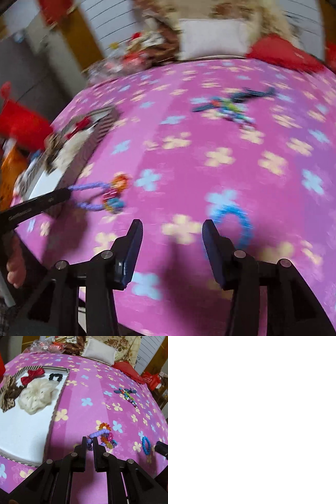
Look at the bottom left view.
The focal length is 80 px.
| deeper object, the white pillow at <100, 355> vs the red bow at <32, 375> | white pillow |
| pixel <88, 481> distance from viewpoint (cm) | 13 |
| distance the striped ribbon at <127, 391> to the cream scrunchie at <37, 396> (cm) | 41 |
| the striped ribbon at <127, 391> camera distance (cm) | 36 |
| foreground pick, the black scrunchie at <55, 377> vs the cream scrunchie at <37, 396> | cream scrunchie |
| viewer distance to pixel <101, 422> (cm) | 21 |
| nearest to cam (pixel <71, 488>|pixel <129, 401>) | pixel <71, 488> |
